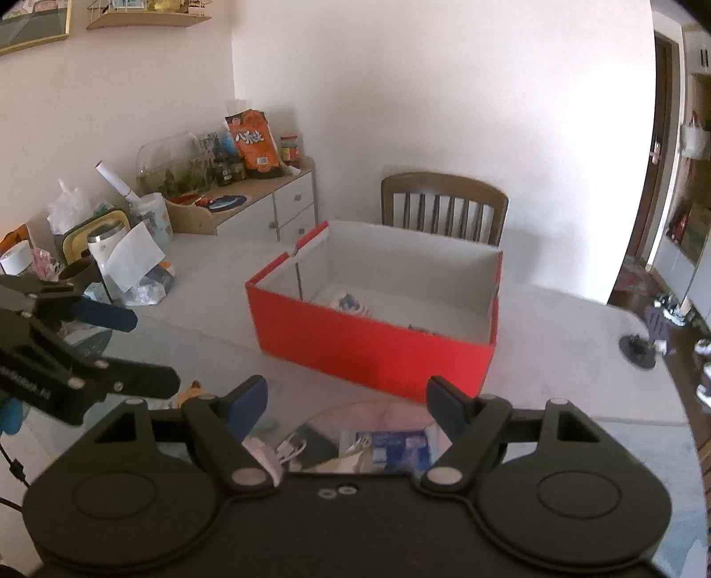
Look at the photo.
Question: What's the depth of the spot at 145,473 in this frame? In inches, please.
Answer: 2.0

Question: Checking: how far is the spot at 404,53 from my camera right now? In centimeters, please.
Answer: 86.3

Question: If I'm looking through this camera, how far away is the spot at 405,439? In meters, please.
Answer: 0.305

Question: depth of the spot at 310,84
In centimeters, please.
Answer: 102.4

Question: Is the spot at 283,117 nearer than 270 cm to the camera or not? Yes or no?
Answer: Yes.

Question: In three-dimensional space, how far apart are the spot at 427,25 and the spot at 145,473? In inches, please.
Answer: 48.4

